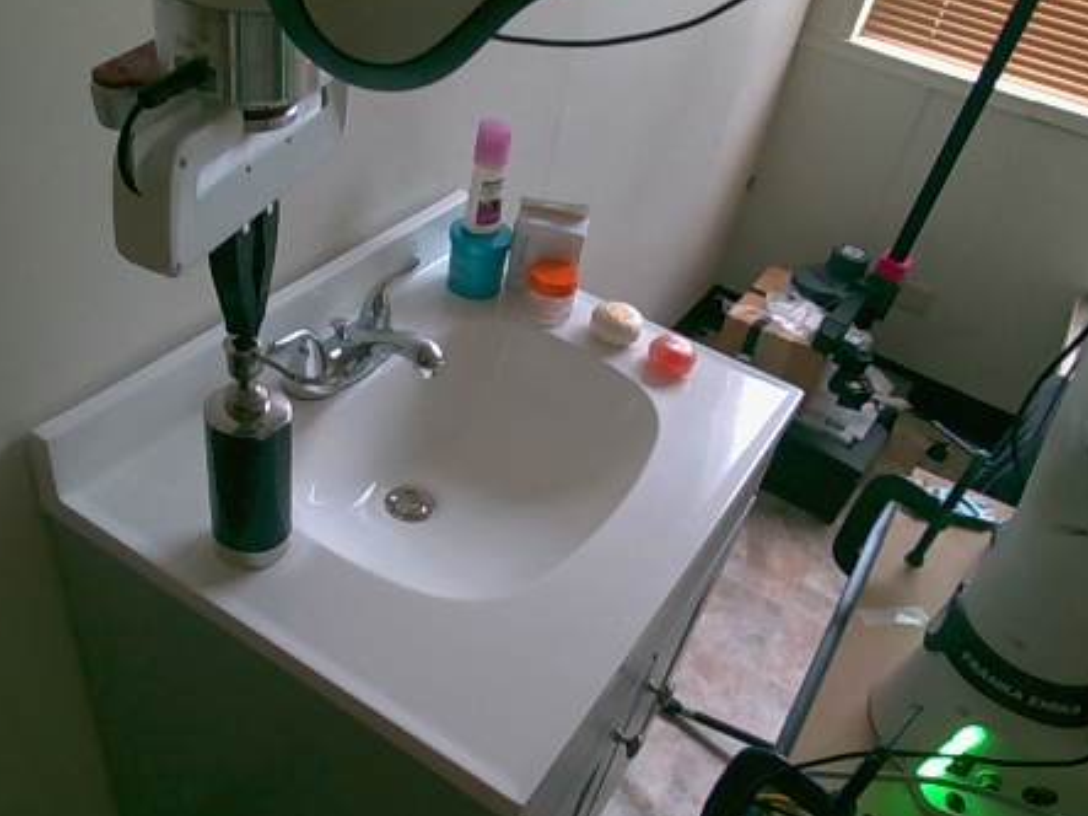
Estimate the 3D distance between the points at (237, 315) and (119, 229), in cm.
13.6
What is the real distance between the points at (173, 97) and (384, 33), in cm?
14.5
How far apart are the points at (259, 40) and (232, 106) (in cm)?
4.1
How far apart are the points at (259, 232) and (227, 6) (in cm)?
15.1
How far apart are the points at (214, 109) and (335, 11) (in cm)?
14.3
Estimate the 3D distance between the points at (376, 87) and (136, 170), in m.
0.137
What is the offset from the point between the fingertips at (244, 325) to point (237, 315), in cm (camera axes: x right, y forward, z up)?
-0.1, -1.7, 0.4
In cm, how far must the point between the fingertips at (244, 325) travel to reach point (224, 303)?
2.5
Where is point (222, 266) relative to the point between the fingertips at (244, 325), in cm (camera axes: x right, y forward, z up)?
-0.3, -4.8, 2.9
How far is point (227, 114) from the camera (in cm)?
51.1
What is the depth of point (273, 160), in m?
0.573
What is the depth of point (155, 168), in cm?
48.3
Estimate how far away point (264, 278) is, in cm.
63.3
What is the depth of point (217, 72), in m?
0.496
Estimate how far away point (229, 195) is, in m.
0.542
